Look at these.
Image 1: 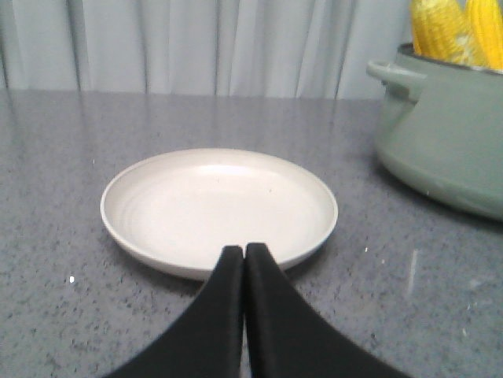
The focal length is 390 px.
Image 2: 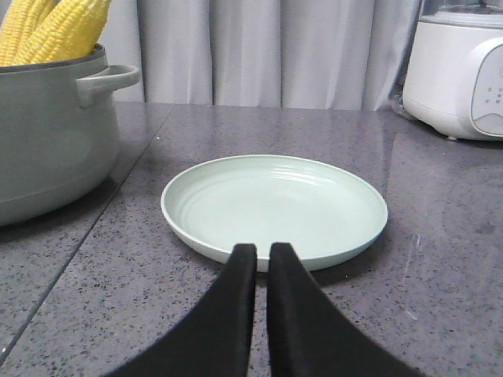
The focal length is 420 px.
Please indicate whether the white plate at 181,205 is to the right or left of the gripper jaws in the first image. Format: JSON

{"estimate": "left"}

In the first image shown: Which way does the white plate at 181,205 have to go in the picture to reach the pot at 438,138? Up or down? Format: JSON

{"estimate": "up"}

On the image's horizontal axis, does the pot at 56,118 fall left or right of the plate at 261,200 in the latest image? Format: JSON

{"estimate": "left"}

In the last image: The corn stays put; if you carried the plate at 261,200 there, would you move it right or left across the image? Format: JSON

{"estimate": "left"}

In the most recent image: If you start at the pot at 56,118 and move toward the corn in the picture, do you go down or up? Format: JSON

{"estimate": "up"}

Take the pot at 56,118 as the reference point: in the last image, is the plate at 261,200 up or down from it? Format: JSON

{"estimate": "down"}

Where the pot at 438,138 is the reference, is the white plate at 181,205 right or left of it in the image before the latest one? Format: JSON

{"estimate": "left"}

